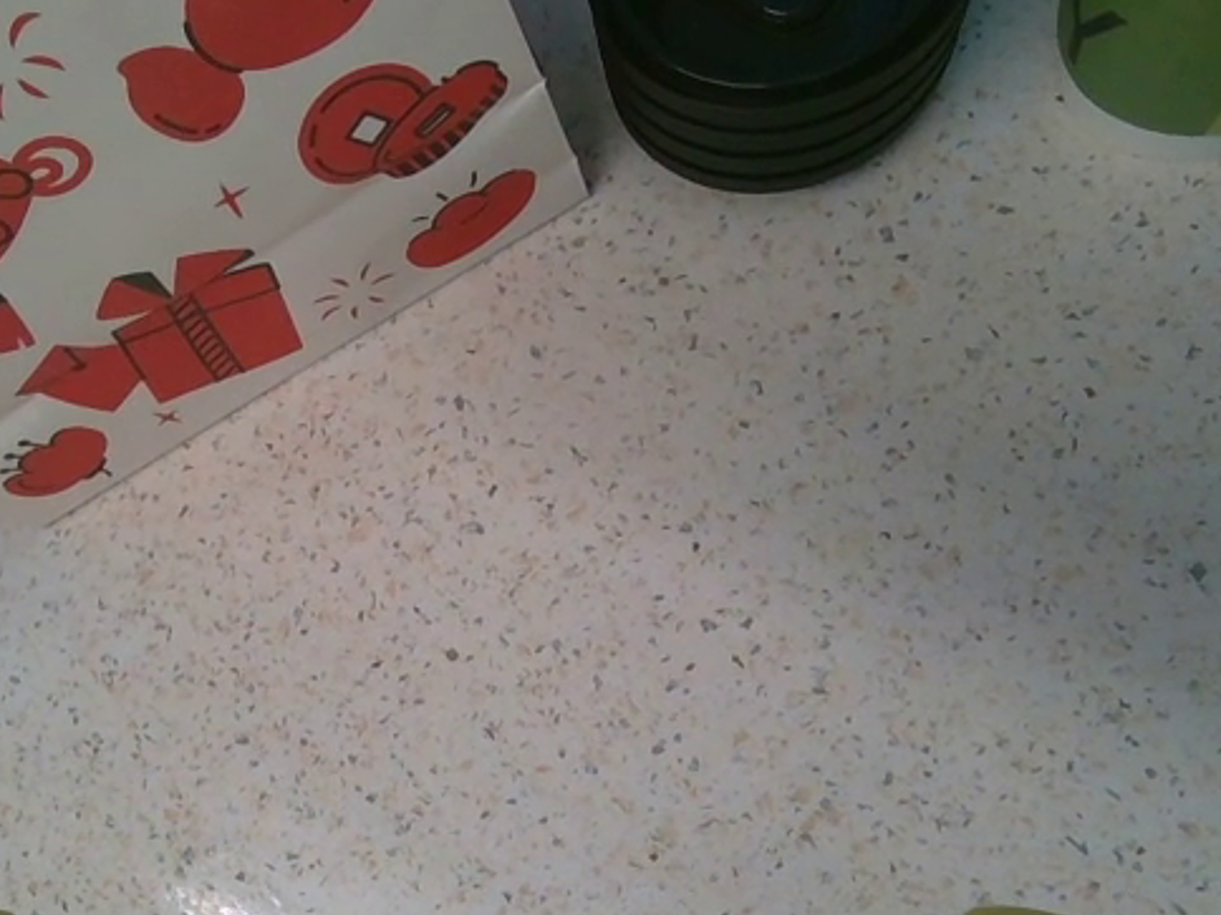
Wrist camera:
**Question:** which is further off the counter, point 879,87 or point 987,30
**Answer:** point 879,87

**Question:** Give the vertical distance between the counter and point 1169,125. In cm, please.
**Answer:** 1.6 cm

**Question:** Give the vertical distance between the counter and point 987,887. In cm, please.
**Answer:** 0.0 cm

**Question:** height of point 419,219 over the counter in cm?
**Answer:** 3.2 cm

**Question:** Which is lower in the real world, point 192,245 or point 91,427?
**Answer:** point 91,427

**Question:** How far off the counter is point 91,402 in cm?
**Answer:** 4.1 cm

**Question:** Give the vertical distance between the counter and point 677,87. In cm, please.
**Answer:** 4.9 cm

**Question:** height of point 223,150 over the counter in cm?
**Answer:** 9.0 cm

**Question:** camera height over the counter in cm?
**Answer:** 26.1 cm

